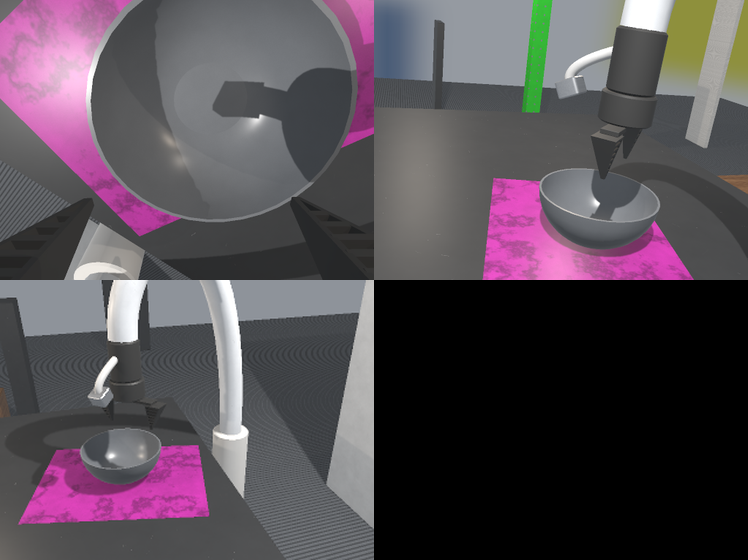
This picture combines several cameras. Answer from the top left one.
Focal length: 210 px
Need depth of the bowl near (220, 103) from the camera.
Approximately 19.2 cm.
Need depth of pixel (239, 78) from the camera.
Approximately 18.2 cm.
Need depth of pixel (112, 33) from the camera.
Approximately 11.4 cm.
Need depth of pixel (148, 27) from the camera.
Approximately 13.6 cm.
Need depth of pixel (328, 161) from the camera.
Approximately 14.2 cm.
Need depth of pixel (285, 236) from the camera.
Approximately 27.0 cm.
